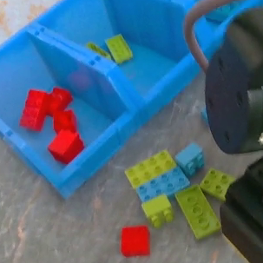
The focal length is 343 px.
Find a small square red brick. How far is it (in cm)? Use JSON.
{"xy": [135, 240], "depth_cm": 40.2}
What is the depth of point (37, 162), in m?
0.411
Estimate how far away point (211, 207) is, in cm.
42.1
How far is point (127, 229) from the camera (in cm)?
41.0
